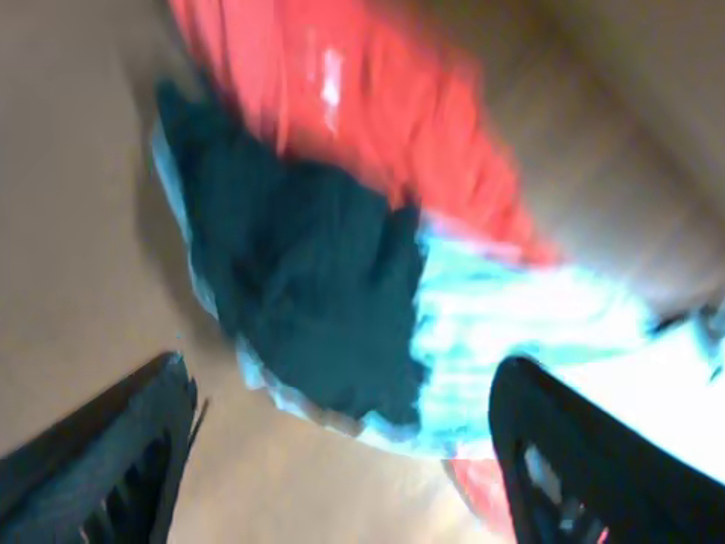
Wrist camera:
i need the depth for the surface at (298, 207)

35.2 cm

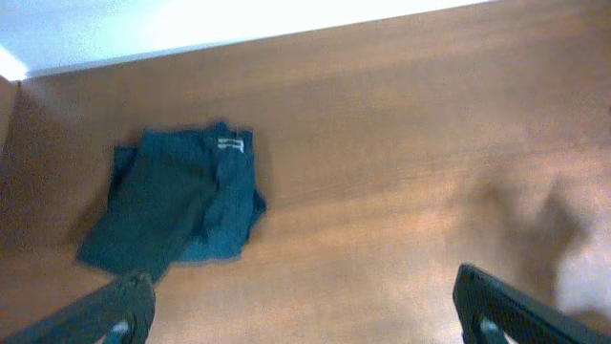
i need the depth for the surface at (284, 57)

68.2 cm

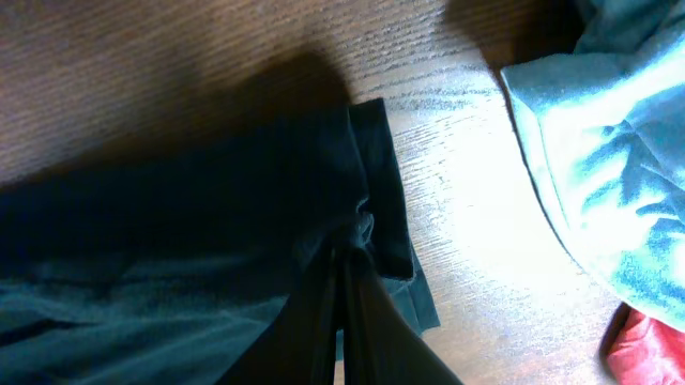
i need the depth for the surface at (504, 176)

17.1 cm

